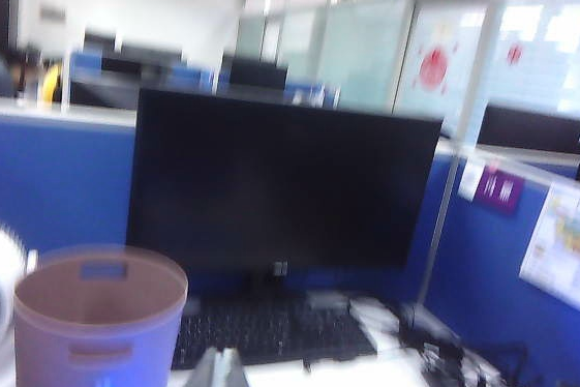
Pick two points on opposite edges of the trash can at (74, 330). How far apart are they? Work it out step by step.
Physical size ≈ 17.4 cm
Edges: (14, 330), (178, 330)
Apparent size = 178 − 14 = 164 px
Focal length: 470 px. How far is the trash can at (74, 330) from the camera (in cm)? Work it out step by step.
Depth = focal length × physical size ÷ apparent size = 470 × 17.4 ÷ 164 = 49.9 cm
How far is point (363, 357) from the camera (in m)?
0.95
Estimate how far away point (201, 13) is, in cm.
574.3
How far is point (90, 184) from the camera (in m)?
0.94
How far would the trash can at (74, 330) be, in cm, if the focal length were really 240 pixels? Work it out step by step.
Depth = focal length × physical size ÷ apparent size = 240 × 17.4 ÷ 164 = 25.5 cm
